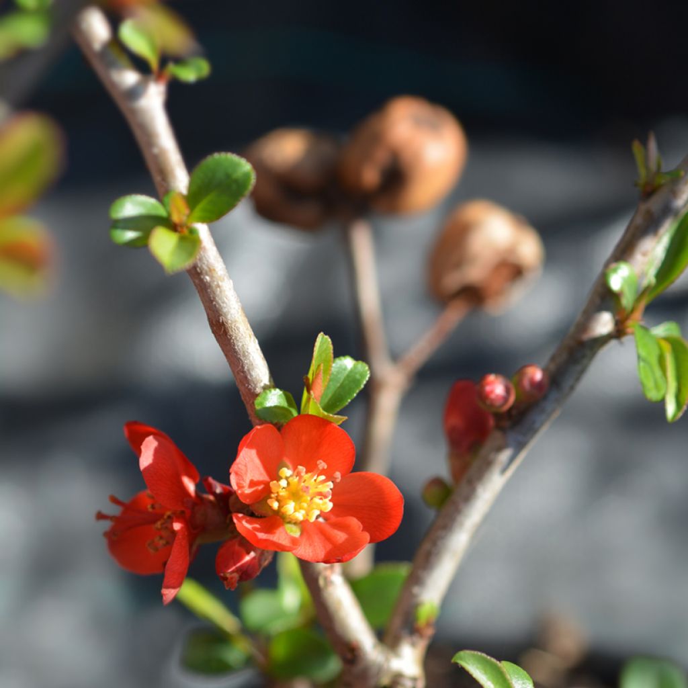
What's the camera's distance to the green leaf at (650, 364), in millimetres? 280
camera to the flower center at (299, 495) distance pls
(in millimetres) 268
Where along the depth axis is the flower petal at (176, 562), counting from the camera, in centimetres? 25.7
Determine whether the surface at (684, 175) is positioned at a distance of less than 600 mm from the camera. yes
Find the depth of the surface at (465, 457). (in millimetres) 313
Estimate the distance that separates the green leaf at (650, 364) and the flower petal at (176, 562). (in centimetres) 11.5
